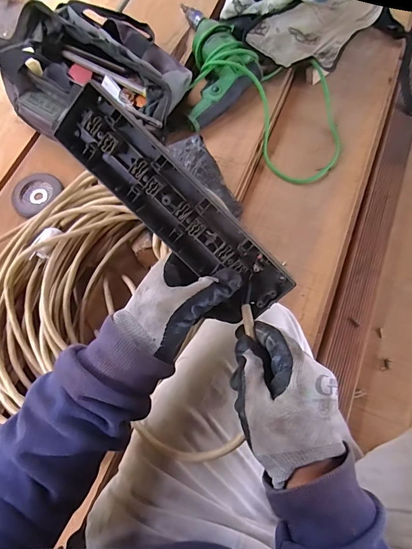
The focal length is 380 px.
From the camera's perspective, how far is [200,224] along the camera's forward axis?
33.9 cm

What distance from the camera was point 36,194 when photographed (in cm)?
64.3

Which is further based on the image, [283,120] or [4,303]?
[283,120]

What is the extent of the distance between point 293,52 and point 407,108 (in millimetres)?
390

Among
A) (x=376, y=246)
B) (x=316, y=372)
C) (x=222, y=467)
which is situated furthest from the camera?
(x=376, y=246)

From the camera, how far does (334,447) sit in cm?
28.5

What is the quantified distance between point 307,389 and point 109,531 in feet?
0.88

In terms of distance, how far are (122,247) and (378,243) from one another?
1.719 feet

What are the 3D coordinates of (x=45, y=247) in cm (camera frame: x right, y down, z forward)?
(-22.4, -3.7, 53.0)

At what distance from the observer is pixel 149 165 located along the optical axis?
32.9cm

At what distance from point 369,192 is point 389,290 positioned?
0.720 ft

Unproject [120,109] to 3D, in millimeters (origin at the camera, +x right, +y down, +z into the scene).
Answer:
(-71, -137, 316)

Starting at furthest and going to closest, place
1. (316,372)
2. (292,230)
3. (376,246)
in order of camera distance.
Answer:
1. (376,246)
2. (292,230)
3. (316,372)

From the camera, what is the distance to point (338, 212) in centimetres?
69.2

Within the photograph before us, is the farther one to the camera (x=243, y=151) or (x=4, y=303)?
(x=243, y=151)

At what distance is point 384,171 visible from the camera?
850 millimetres

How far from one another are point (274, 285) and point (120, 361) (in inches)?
5.99

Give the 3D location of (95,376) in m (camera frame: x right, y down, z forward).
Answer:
(-0.091, 0.084, 0.313)

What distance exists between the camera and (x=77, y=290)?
0.56m

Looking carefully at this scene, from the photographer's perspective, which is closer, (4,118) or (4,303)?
(4,303)

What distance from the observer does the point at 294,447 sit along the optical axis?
27.5 cm

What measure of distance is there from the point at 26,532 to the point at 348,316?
0.60 m

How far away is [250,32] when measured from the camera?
0.69 meters
